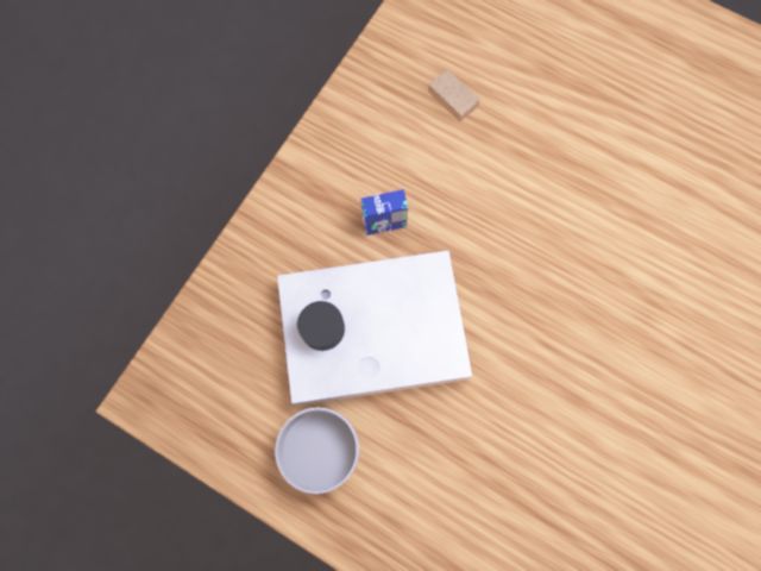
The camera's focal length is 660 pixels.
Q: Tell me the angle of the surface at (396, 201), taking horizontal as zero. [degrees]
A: 1
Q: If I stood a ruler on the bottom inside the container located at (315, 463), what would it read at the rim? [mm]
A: 38
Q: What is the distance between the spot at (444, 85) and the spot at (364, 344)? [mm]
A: 369
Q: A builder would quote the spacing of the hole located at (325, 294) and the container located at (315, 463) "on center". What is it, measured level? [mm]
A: 182
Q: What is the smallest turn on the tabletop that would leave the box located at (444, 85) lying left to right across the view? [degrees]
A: 48
